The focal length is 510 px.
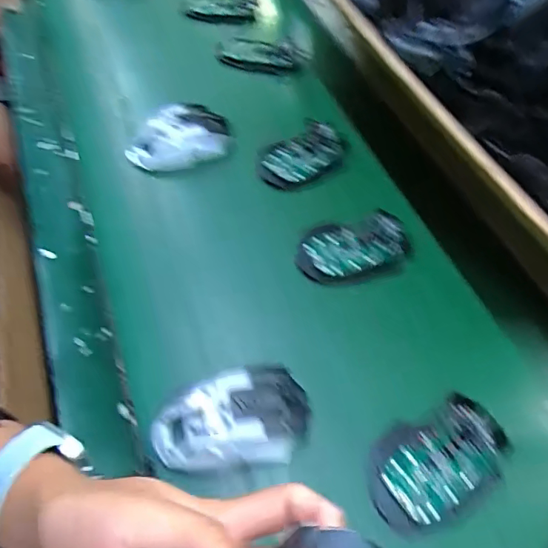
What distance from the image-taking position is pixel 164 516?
0.705ft

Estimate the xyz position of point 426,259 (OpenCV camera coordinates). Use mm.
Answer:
(167, -16, 552)

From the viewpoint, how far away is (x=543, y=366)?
1.813ft

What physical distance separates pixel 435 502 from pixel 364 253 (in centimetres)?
22.9

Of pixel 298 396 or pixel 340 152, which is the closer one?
pixel 298 396

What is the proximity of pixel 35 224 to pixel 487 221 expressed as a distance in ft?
1.458

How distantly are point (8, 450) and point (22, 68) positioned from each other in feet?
1.852

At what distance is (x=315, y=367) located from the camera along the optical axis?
61.4 centimetres

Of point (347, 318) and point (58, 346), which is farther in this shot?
point (347, 318)

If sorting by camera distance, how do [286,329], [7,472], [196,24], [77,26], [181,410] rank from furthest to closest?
1. [77,26]
2. [196,24]
3. [286,329]
4. [181,410]
5. [7,472]

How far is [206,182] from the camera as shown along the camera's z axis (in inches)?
21.69

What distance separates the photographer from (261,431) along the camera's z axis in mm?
359

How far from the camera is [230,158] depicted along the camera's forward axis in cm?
54.6

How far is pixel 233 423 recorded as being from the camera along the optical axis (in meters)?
0.358

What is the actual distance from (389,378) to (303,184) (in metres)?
0.252

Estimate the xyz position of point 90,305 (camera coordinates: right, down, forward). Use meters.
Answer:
(-0.159, 0.027, 0.441)

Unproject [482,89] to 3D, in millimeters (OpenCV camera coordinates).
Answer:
(211, -187, 514)

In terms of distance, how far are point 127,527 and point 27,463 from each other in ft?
0.302

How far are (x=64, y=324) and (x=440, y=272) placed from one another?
0.386 metres

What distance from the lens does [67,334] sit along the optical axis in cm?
42.4

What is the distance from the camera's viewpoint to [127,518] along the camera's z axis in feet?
0.701

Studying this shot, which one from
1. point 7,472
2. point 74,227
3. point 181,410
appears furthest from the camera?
point 74,227

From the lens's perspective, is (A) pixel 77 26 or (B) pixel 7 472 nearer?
(B) pixel 7 472
